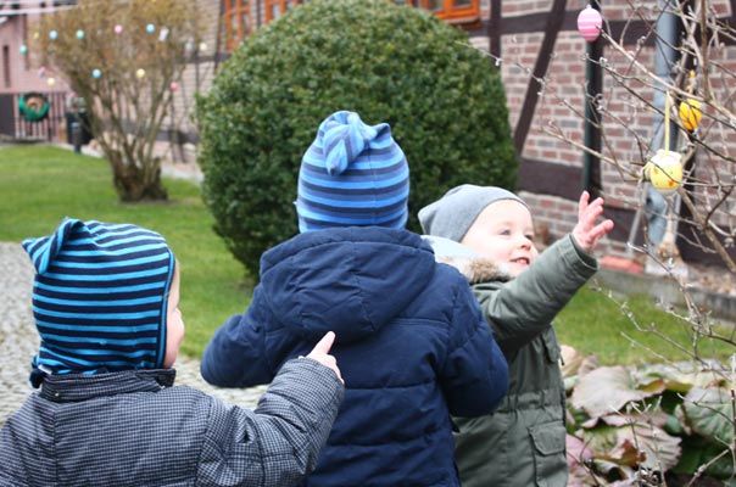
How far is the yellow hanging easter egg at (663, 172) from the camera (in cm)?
266.8
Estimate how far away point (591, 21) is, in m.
3.145
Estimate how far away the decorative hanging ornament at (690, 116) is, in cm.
296.1
